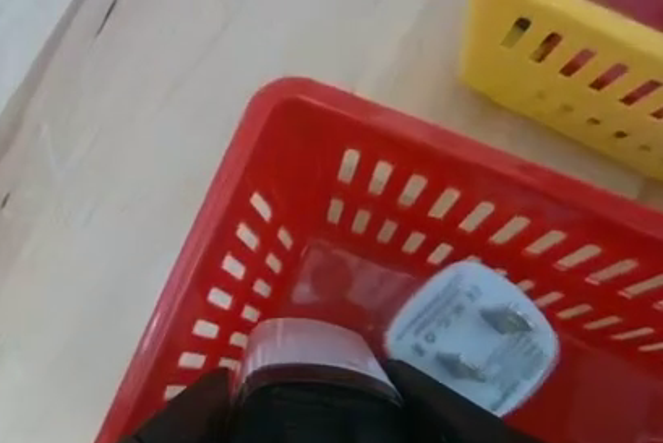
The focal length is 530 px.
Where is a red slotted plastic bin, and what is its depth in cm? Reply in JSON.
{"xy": [226, 270], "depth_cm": 10.8}
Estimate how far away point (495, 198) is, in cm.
9.9
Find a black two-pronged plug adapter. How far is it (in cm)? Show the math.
Position in the image: (310, 440)
Edge pixels: (229, 426), (403, 436)
Apparent size = √((403 - 229)² + (436 - 426)²) = 174 px
Physical size ≈ 2.9 cm
Distance from the camera = focal length × physical size / apparent size = 530 × 2.9 / 174 = 8.8 cm
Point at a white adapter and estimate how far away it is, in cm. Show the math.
Position in the image: (472, 331)
Edge pixels: (412, 297), (550, 372)
Apparent size = √((550 - 412)² + (372 - 297)²) = 157 px
Physical size ≈ 3.1 cm
Distance from the camera = focal length × physical size / apparent size = 530 × 3.1 / 157 = 10.5 cm
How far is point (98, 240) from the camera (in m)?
0.154
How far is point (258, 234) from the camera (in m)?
0.114
